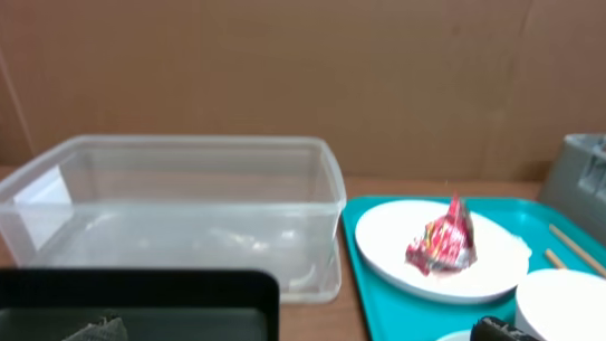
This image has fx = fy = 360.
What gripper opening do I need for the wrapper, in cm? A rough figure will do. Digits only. 6
